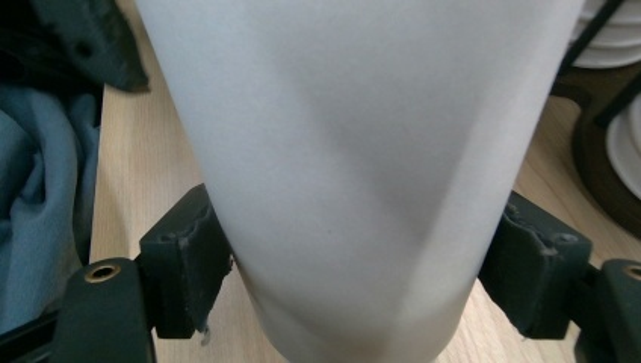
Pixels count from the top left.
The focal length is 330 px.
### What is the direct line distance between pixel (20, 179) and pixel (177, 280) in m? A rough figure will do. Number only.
0.20

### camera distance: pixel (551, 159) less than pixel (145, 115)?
Yes.

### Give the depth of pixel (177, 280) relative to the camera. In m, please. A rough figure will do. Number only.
0.07

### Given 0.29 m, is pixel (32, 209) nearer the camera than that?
Yes.

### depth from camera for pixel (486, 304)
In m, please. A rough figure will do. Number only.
0.15

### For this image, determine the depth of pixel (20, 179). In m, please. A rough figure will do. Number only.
0.20

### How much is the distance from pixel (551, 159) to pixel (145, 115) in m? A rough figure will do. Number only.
0.25

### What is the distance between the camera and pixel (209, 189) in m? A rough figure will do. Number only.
0.07

